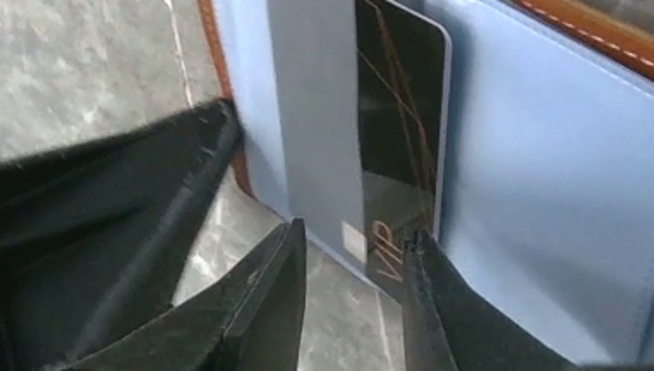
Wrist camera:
Prompt: Find the distance between the surface at (177, 19) and the camera. (Unit: inches) A rough figure will do. Tell me briefly.
Response: 9 inches, roughly.

Prompt: Camera-to-surface at (155, 304) range, in inches? A rough figure will do. Tell me briefly.
Response: Close to 8 inches.

Prompt: Estimate, in the real 3D scene, the distance from the surface at (596, 186) to the surface at (392, 335). (Unit: inches) A rough figure will do. Tell me briefly.
Response: Straight line: 5 inches.

